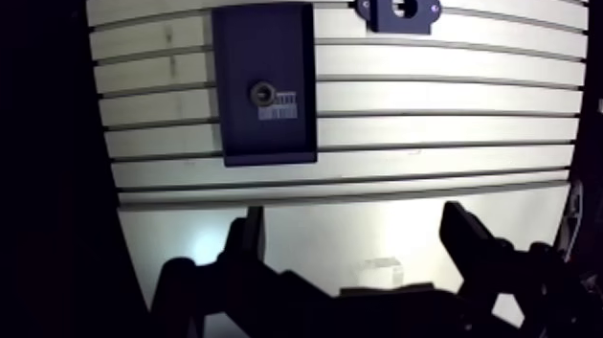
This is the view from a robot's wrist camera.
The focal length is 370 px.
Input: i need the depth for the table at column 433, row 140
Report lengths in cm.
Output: 52.1 centimeters
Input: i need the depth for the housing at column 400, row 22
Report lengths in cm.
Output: 43.2 centimeters
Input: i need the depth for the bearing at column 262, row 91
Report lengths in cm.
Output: 47.3 centimeters
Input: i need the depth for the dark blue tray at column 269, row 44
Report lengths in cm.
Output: 45.4 centimeters
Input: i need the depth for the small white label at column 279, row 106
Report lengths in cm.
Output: 48.5 centimeters
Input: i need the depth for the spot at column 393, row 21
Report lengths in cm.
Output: 43.1 centimeters
